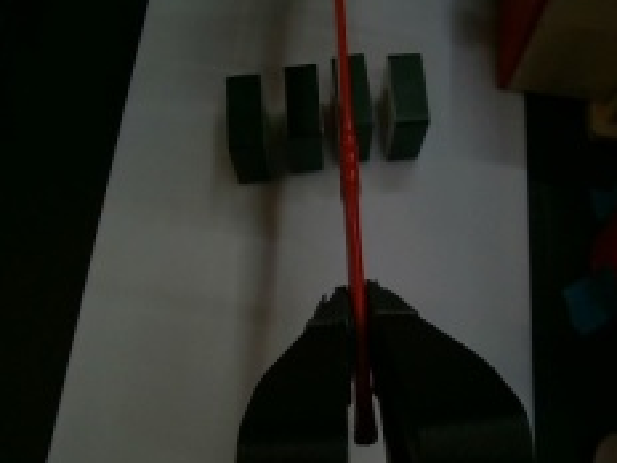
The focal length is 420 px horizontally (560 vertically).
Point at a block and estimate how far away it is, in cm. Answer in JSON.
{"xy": [304, 107], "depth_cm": 25.0}
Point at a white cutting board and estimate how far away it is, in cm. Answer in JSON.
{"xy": [200, 280], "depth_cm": 26.0}
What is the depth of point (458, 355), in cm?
9.1
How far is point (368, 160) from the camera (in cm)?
28.4
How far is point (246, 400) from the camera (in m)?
0.245
